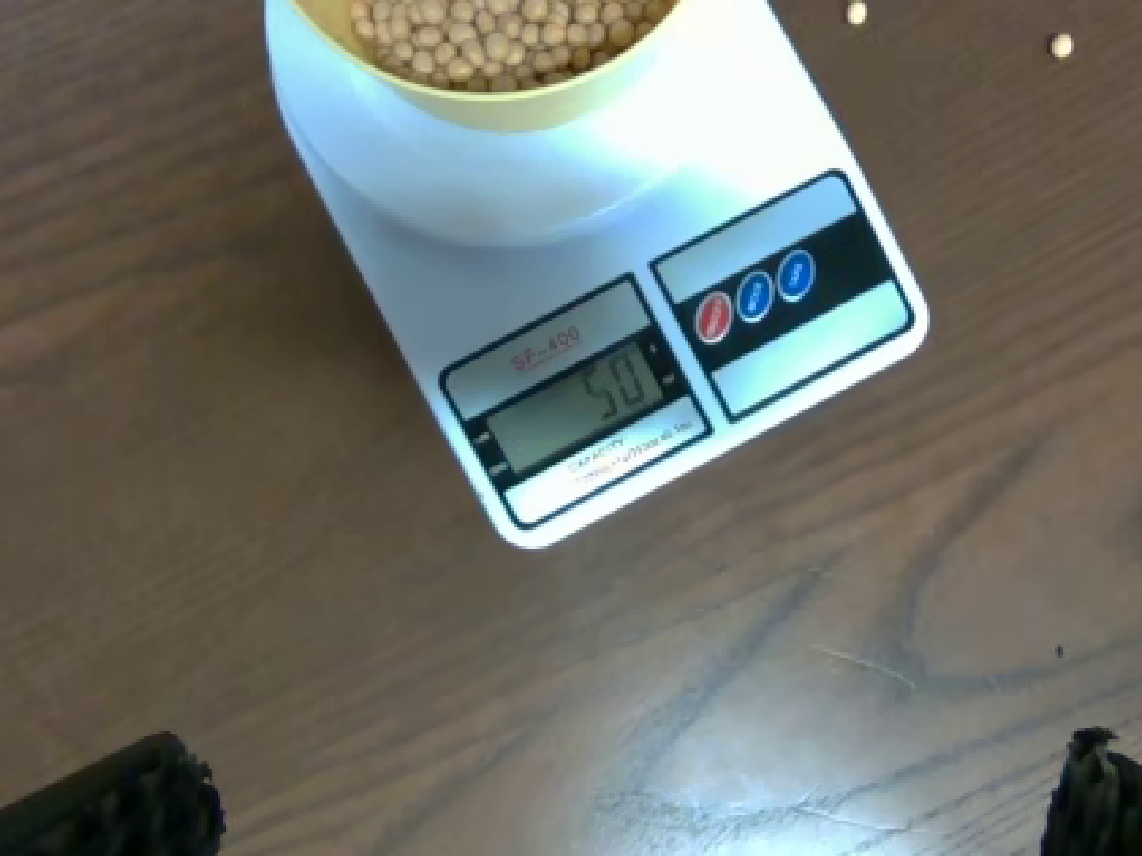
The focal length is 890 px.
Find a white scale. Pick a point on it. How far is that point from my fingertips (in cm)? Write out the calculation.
Where the fingertips would meet: at (633, 802), depth ≈ 9.5 cm
White scale: at (618, 343), depth ≈ 27.1 cm
Ahead = object depth - fingertip depth = 27.1 - 9.5 = 17.6 cm
Right of the fingertips ≈ -0.6 cm
Down from the fingertips ≈ -7.9 cm
Total distance = sqrt(ahead^2 + right^2 + down^2) = sqrt(17.6^2 + (-0.6)^2 + (-7.9)^2) = 19.3 cm
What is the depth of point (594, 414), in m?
0.27
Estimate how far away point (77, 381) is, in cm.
28.8
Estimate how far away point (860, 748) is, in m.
0.28
